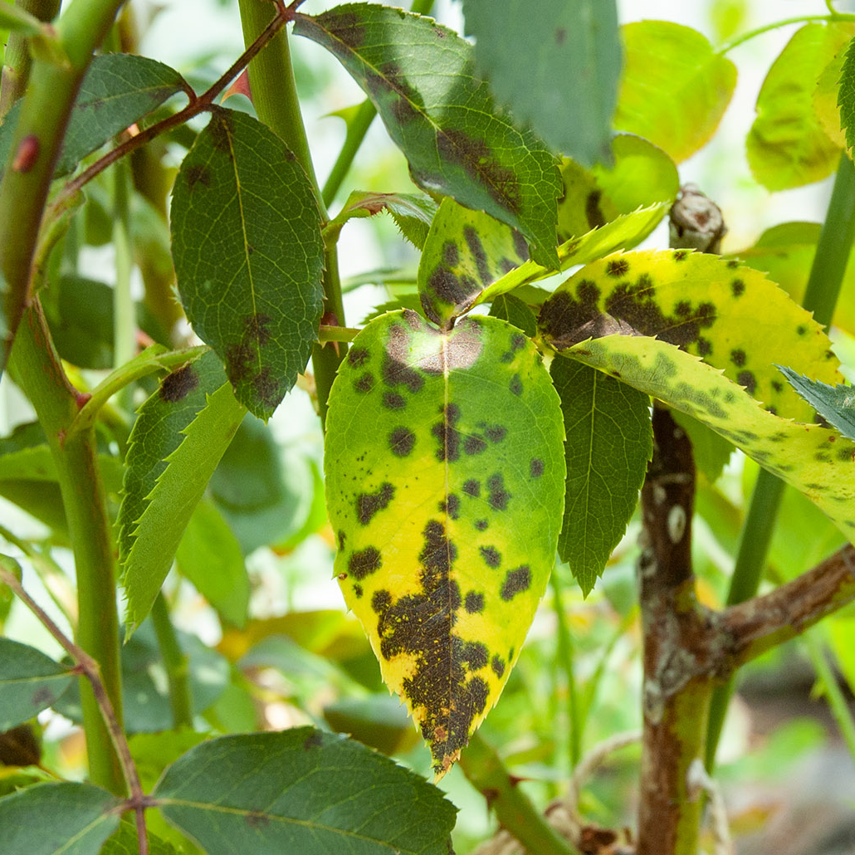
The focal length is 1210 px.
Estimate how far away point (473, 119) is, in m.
0.127
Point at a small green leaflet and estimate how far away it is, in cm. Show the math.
Position in the image: (444, 507)
Edges: (440, 329), (448, 765)
Apparent span = √((448 - 440)² + (765 - 329)²) = 436 px
Physical span ≈ 4.6 cm
Depth = focal length × physical span / apparent span = 1210 × 4.6 / 436 = 12.8 cm
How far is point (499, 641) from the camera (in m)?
0.127
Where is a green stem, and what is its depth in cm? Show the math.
Position in the image: (764, 481)
Edges: (710, 769), (849, 159)
Apparent span = √((849 - 710)² + (769 - 159)²) = 626 px
Physical span ≈ 9.7 cm
Depth = focal length × physical span / apparent span = 1210 × 9.7 / 626 = 18.7 cm
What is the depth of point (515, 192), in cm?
12.7
